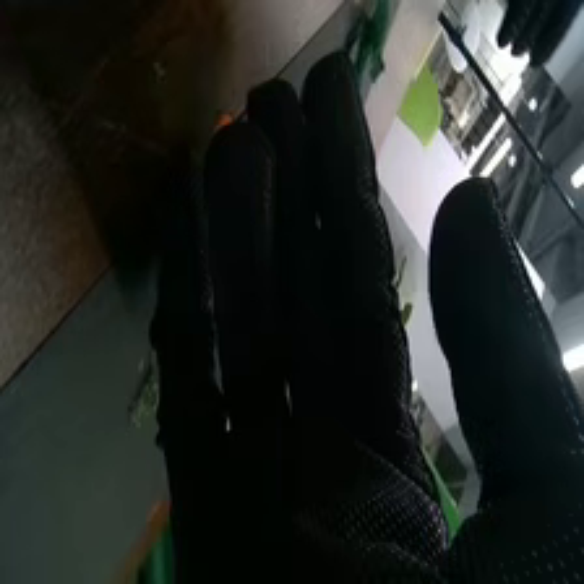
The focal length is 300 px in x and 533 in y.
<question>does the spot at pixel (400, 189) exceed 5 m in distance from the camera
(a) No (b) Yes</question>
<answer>(a)</answer>
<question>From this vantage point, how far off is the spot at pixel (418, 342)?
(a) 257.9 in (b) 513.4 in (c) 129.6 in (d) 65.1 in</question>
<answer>(c)</answer>
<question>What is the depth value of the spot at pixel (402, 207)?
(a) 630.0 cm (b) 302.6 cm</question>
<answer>(b)</answer>
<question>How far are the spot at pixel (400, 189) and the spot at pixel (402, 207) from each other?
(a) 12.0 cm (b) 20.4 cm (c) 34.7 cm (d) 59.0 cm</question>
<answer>(a)</answer>
